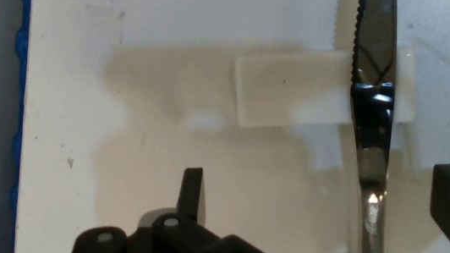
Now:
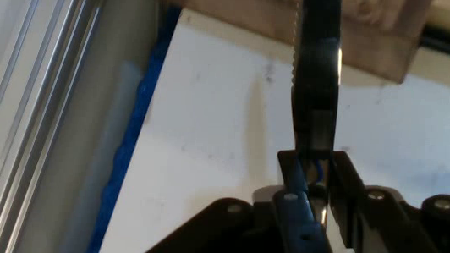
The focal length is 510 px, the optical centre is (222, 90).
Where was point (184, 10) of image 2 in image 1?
out of view
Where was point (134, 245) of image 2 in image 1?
[83, 99]
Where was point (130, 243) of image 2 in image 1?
[74, 96]
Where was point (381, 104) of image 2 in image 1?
out of view
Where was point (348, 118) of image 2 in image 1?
out of view
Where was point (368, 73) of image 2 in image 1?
out of view
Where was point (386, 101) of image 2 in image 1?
out of view
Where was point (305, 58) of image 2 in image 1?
moved
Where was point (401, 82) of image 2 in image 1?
out of view
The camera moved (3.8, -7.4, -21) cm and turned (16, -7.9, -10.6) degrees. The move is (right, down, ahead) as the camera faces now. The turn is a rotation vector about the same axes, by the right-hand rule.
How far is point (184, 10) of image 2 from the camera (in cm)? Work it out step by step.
Same point in image 1: out of view, so can't triangulate
Depth ≈ 48.6 cm
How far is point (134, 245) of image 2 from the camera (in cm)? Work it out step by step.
Same point in image 1: (83, 99)
Lens distortion: small
Corrected for the turn = (83, 99) rotated by (-16, 7.9, 10.6) degrees = (140, 223)
Parallax in y = 223 - 245 = -22 px
Pixels from centre = 223 - 90 = 133 px
Depth = (focal length · move down - pixels from centre · move ahead) / parallax = (510 · (-7.4) - 133 · (-21)) / (-22) = (-3774 - (-2793)) / (-22) = -981 / (-22) = 44.6 cm
